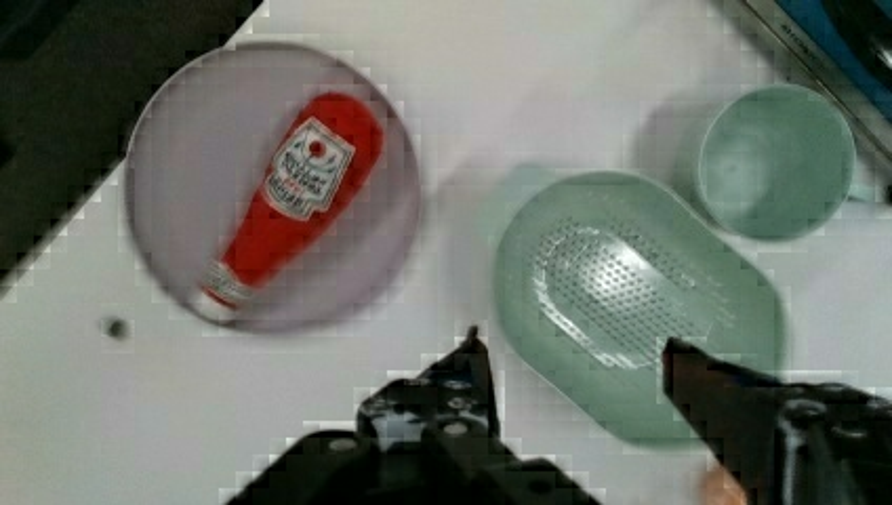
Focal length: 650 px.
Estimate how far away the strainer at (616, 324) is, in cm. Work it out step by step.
Physical span ~ 18.1 cm
Endpoints: (557, 391), (706, 227)
Apparent span = sqrt((706 - 557)**2 + (391 - 227)**2) = 222 px
Distance from the camera = focal length * physical span / apparent span = 650 * 18.1 / 222 = 53.0 cm
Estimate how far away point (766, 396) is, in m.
0.13
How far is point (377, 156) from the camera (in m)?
0.55
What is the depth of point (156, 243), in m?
0.55
